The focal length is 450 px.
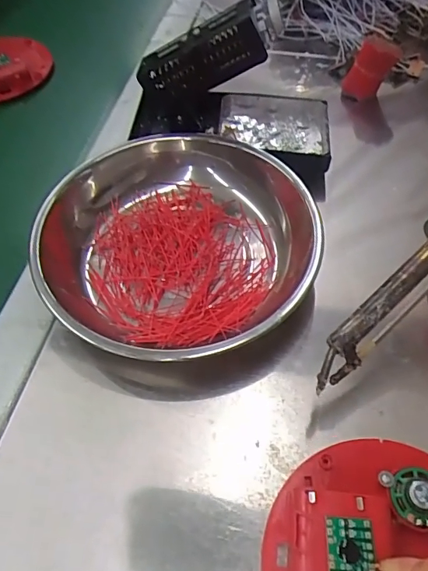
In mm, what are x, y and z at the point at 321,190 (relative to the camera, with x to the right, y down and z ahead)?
(92, -81, 383)

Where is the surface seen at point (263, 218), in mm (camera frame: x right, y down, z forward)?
(38, -52, 349)

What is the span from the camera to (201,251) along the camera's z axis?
12.96 inches

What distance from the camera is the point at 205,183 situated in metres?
0.363

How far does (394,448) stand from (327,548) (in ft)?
0.237

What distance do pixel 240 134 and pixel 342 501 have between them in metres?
0.296

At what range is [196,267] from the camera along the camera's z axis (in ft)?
1.058

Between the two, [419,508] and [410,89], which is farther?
[410,89]

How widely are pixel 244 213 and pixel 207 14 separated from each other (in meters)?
0.323

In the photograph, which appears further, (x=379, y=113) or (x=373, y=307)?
(x=379, y=113)

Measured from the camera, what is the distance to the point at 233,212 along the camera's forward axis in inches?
14.11

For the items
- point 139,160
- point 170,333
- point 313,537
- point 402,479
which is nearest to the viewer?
point 313,537

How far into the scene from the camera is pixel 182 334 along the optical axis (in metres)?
0.294

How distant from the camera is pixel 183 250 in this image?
32.6 centimetres

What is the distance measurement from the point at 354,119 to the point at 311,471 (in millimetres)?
347

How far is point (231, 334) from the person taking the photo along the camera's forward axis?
11.58 inches

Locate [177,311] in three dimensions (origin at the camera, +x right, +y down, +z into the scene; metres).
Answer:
(-0.025, 0.018, 0.305)

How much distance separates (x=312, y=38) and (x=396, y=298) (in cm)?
38.0

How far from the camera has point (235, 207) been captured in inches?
14.20

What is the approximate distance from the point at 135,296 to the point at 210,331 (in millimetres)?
61

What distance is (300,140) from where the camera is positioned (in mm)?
391

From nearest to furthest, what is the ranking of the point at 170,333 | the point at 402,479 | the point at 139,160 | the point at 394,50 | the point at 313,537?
the point at 313,537 → the point at 402,479 → the point at 170,333 → the point at 139,160 → the point at 394,50

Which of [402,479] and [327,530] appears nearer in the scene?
[327,530]
